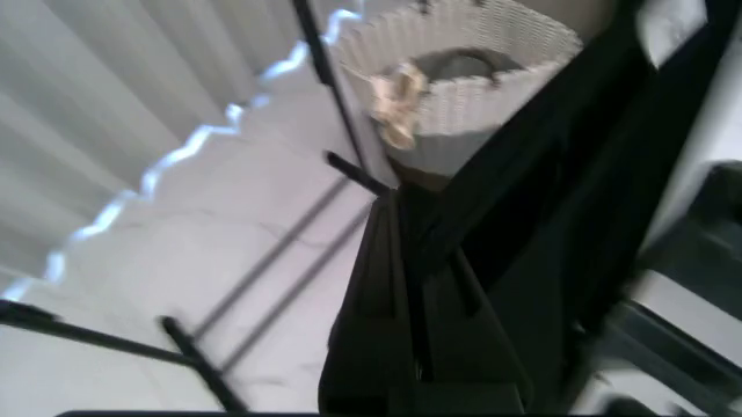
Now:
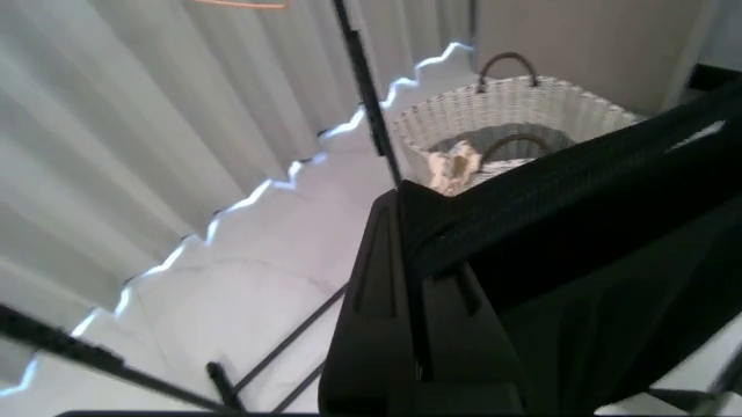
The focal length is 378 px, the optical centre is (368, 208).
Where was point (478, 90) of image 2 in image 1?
[421, 11]
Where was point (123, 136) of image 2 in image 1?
[20, 76]
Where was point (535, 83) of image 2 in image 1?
[477, 1]
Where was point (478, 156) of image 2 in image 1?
[424, 78]
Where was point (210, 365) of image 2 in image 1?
[163, 319]
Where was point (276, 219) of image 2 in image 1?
[219, 167]
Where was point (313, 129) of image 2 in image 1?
[249, 65]
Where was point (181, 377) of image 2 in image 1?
[131, 332]
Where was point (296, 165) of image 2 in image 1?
[236, 108]
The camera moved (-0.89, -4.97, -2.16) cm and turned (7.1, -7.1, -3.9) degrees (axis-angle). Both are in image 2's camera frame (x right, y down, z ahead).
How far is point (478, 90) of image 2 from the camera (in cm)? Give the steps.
Match in image 1: (421, 11)
Lens distortion: small
With the camera's turn undone = (421, 11) rotated by (-7.1, 7.1, 3.9) degrees = (477, 68)
Disparity in y = 68 - 90 = -22 px
Pixels from centre = 68 - 208 = -140 px
Depth = (focal length · move down - pixels from centre · move ahead) / disparity = (378 · (-4.97) - (-140) · (-2.16)) / (-22) = (-1878.66 - 302.4) / (-22) = -2181.06 / (-22) = 99.1 cm
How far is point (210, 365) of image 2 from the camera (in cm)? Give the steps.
Match in image 1: (163, 319)
Lens distortion: small
With the camera's turn undone = (163, 319) rotated by (-7.1, 7.1, 3.9) degrees = (205, 351)
Disparity in y = 351 - 365 = -14 px
Pixels from centre = 351 - 208 = 143 px
Depth = (focal length · move down - pixels from centre · move ahead) / disparity = (378 · (-4.97) - 143 · (-2.16)) / (-14) = (-1878.66 - (-308.88)) / (-14) = -1569.78 / (-14) = 112.1 cm
